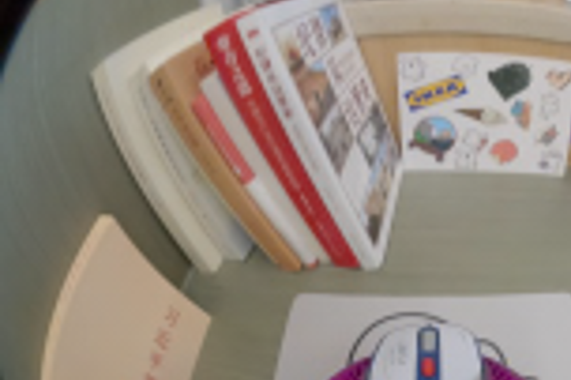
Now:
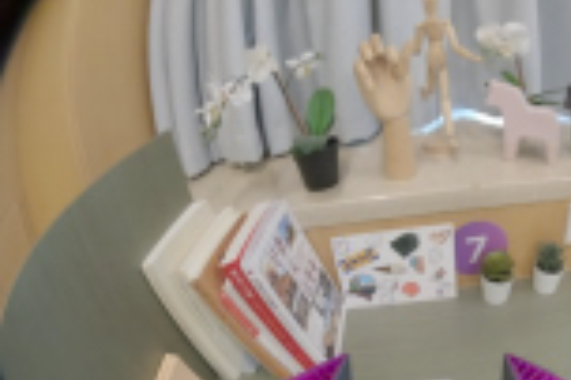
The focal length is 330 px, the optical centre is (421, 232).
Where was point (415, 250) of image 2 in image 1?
[522, 91]
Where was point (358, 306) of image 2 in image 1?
[421, 169]
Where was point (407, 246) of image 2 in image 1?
[512, 82]
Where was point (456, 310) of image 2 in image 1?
[564, 193]
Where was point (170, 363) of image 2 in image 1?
[101, 228]
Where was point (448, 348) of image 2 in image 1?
[562, 243]
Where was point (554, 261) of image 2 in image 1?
out of view
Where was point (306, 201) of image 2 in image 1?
out of view
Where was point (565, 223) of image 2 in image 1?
out of view
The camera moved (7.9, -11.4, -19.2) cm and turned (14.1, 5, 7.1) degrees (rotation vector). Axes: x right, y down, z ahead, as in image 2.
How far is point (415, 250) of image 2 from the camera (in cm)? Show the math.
Same point in image 1: (522, 91)
Lens distortion: too large to triangulate
Depth ~ 56.9 cm
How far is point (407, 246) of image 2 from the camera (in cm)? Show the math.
Same point in image 1: (512, 82)
Lens distortion: too large to triangulate
Depth ~ 56.6 cm
